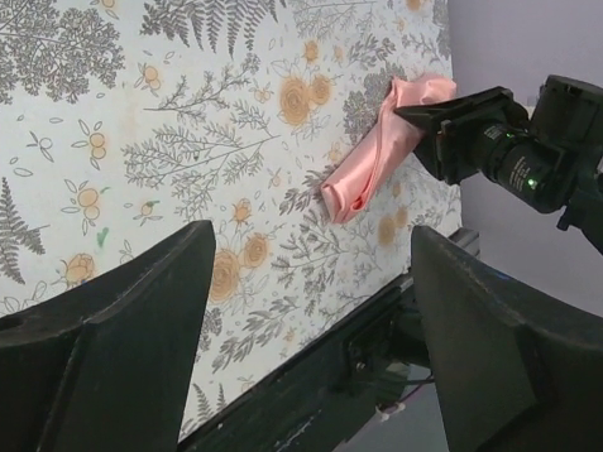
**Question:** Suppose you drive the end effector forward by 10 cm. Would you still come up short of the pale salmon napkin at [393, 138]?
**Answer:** yes

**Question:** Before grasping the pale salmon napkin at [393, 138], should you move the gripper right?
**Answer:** yes

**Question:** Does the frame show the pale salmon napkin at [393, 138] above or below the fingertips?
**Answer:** above

